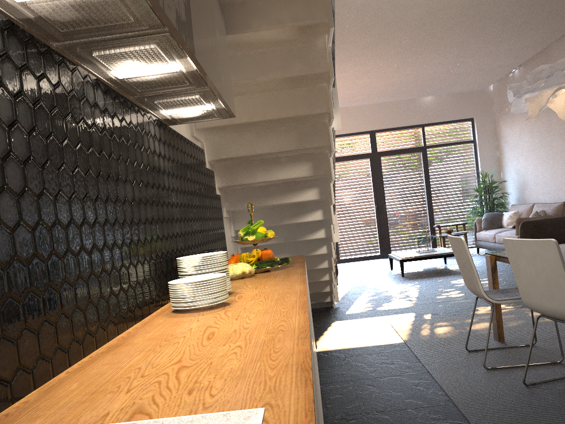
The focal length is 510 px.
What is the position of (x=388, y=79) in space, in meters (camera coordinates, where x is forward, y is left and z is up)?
(9.22, -1.89, 2.36)

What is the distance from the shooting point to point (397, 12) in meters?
6.12

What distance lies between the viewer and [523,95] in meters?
3.41

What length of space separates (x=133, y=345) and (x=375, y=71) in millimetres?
7941

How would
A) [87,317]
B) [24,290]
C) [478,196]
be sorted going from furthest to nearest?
[478,196] → [87,317] → [24,290]

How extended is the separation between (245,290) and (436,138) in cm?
1026

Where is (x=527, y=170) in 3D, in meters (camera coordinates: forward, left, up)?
(10.10, -4.83, 0.81)

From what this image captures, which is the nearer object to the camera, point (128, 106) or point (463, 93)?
point (128, 106)

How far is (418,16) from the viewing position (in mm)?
6315

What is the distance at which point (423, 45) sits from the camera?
7477 mm

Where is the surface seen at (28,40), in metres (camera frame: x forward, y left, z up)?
(1.27, 0.62, 0.42)

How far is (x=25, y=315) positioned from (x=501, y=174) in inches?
460

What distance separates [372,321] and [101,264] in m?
4.20

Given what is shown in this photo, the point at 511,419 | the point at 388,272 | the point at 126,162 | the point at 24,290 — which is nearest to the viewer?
the point at 24,290

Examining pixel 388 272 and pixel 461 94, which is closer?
pixel 388 272

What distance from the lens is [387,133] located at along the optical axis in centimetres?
1169

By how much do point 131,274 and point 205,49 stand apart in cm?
83

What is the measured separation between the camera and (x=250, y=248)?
500cm

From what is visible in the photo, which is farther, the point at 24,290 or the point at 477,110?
the point at 477,110

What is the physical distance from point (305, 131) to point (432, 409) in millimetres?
1937

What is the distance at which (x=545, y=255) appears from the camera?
2.68m

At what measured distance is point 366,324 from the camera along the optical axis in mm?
5182

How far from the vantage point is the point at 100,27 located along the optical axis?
1289 millimetres
